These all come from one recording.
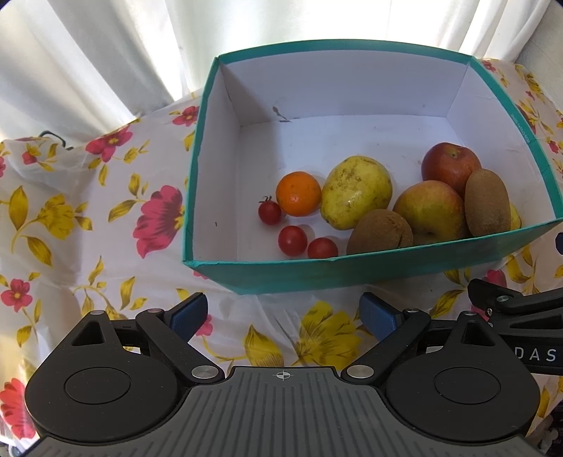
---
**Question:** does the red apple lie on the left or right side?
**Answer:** Right.

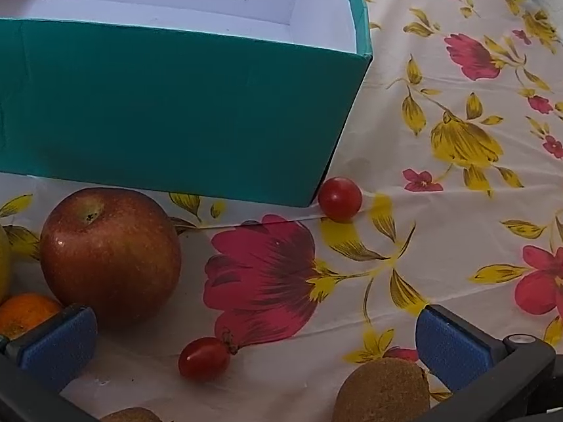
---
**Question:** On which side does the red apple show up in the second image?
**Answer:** Left.

